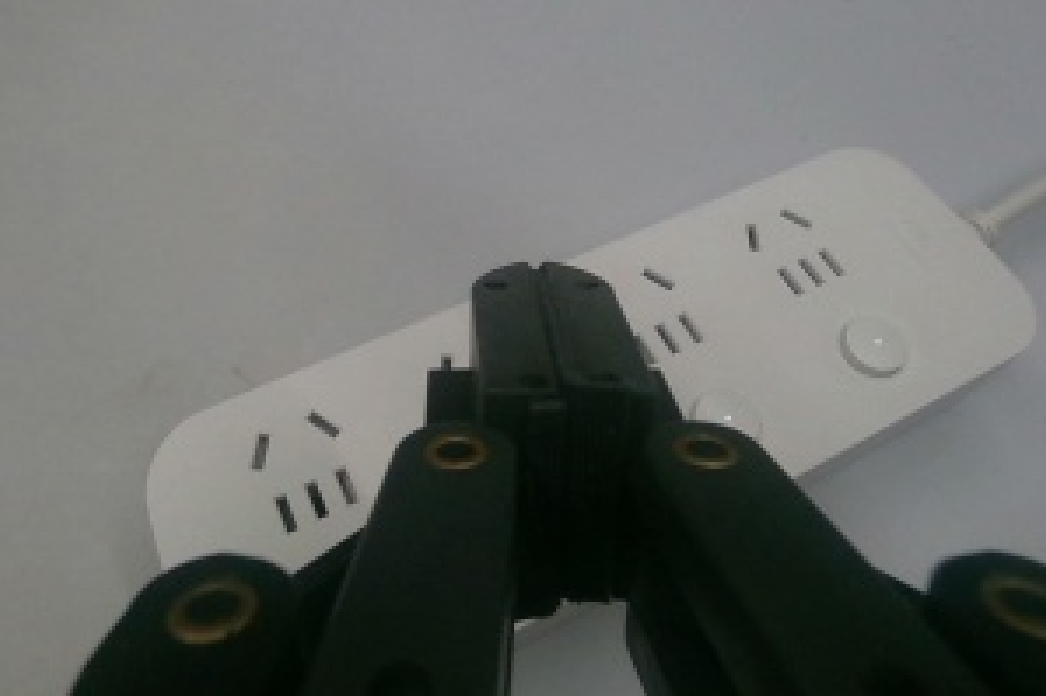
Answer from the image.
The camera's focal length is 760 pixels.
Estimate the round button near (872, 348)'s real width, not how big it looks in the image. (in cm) 1.5 cm
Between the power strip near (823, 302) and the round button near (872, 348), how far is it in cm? 1.5 cm
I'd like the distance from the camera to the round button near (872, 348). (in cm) 17.1 cm
